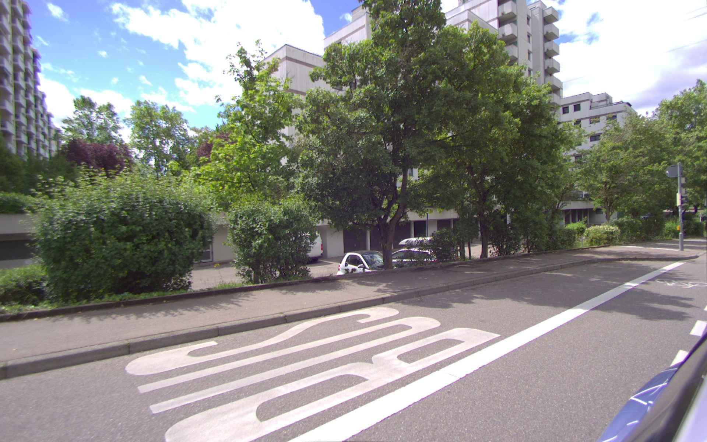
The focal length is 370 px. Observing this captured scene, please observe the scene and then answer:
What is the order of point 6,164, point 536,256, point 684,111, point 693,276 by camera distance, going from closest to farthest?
point 693,276, point 536,256, point 6,164, point 684,111

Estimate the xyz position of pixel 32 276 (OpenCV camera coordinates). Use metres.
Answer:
(-5.29, 0.96, 6.11)

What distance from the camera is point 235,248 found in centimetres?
857

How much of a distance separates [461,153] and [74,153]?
4960 centimetres

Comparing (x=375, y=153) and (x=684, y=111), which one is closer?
(x=375, y=153)

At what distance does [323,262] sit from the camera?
75.8 feet

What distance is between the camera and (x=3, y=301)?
615 centimetres

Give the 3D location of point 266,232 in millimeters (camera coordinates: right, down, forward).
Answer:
(-1676, 321, 7469)

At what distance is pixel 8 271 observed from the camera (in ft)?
20.1

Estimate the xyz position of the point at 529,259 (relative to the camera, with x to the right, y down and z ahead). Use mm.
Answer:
(6195, 1414, 12512)

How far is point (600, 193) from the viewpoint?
21.1 m

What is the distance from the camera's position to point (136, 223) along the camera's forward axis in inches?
242

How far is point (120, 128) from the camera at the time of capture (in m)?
68.2

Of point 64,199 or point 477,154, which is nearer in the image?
point 64,199

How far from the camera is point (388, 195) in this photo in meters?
10.5

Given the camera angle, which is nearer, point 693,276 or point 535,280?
point 535,280

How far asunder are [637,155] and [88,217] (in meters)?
28.7

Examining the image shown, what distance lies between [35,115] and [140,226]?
3527 inches

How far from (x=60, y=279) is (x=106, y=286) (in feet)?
2.09

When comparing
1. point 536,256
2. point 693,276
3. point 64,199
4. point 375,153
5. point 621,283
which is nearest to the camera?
point 64,199

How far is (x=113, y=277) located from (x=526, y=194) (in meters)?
14.6

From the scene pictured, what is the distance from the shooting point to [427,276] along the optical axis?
8725 mm

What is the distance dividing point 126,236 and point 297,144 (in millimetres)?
4782
